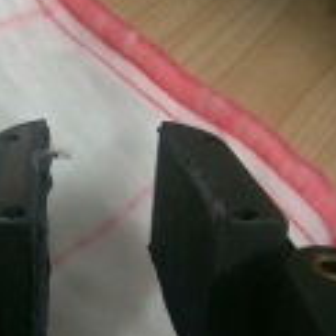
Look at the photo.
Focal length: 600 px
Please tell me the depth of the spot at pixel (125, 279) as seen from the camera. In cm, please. Looks like 12.0 cm.
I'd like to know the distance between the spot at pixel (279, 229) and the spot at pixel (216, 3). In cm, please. 11.2 cm or so.
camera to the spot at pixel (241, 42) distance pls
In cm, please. Around 17.1 cm.
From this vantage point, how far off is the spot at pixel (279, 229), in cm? Estimated at 7.6 cm.
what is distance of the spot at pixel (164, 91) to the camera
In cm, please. Maybe 14.8 cm.
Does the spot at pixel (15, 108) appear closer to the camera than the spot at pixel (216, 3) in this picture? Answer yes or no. Yes
